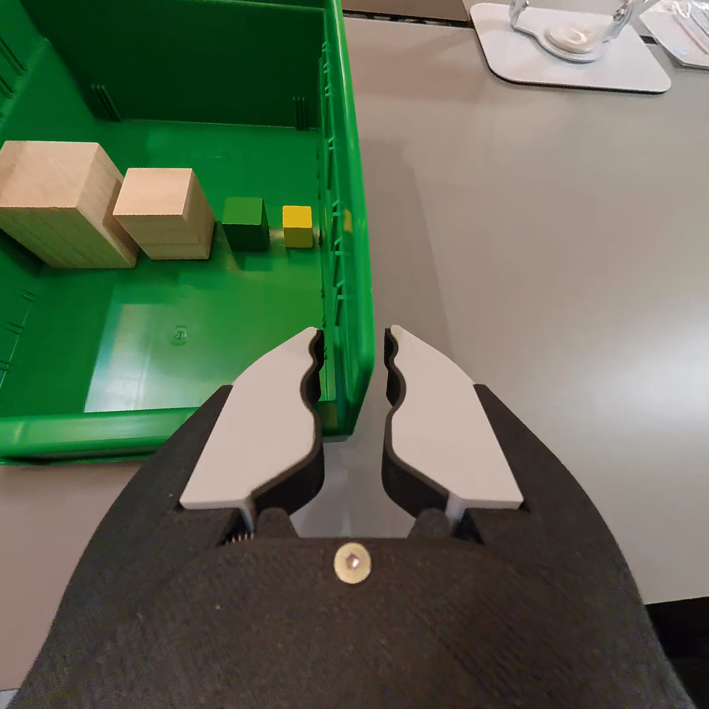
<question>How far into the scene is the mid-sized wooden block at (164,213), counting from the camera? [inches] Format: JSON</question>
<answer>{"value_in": 7.0}</answer>
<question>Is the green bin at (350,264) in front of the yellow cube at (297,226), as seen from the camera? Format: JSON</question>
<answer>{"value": true}</answer>
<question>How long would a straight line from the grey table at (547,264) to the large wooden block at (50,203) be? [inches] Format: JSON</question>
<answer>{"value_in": 12.8}</answer>
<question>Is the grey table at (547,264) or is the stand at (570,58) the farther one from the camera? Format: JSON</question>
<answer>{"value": "stand"}</answer>
